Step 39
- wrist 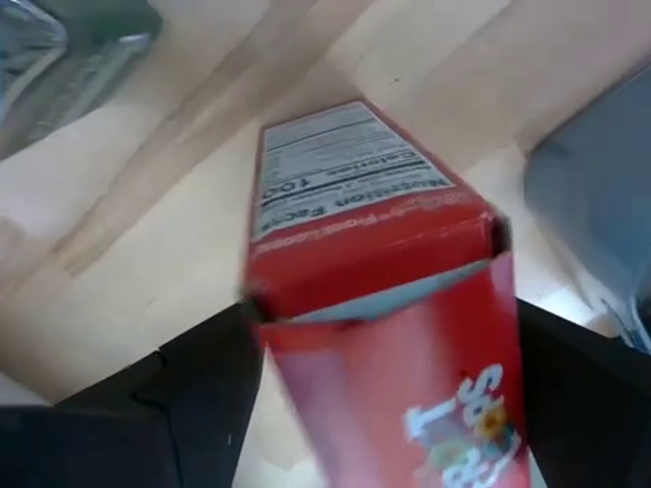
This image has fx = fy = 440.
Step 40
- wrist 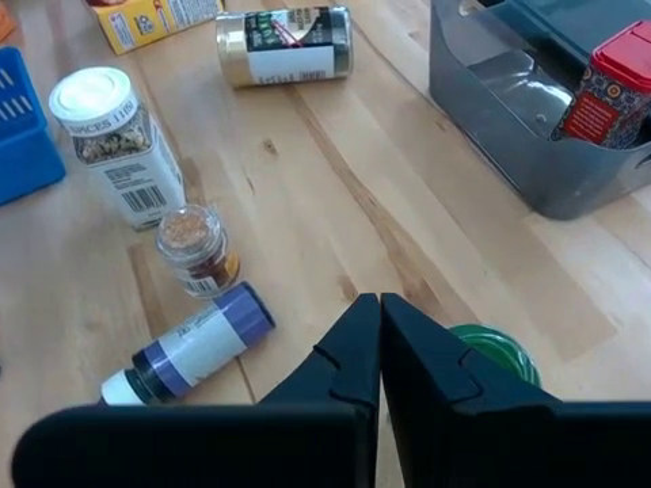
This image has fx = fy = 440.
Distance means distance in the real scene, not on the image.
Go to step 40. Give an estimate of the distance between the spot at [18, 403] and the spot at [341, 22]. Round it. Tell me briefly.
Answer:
Estimated: 35 cm.
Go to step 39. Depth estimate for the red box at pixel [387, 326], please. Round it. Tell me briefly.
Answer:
Close to 6 cm.
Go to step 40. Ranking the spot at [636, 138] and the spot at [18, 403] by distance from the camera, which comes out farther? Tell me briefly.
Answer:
Probably the spot at [636, 138].
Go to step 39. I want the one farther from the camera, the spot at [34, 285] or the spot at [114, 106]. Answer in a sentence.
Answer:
It would be the spot at [34, 285].
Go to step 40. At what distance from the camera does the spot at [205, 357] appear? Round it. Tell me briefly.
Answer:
25 cm, roughly.
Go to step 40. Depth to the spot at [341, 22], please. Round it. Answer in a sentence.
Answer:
I'd estimate 37 cm.
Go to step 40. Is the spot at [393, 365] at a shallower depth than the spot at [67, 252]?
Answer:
yes
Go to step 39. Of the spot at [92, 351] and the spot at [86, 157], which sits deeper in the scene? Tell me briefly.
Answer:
The spot at [92, 351], by depth.
